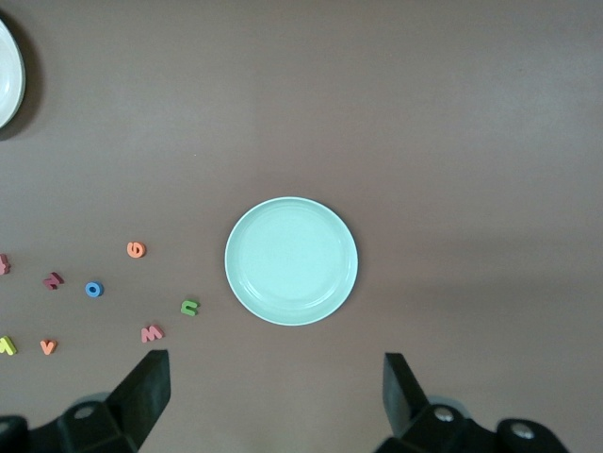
forward gap from fingertips along the gripper's axis to the green plate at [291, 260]: 15.7 in
